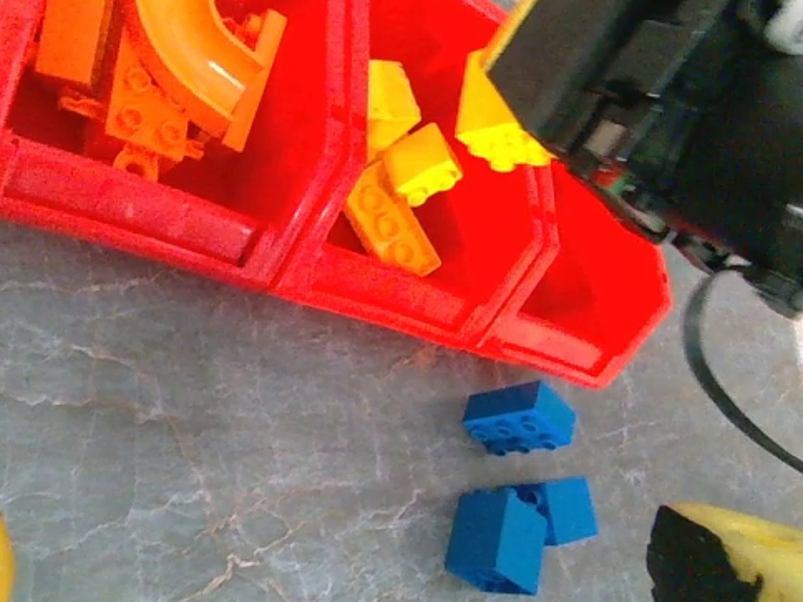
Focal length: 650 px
The blue brick at pixel (500, 533) — how wide is it in reality?
0.044 m

What's the z-distance of the yellow brick at pixel (385, 223) from the camera?
0.336 m

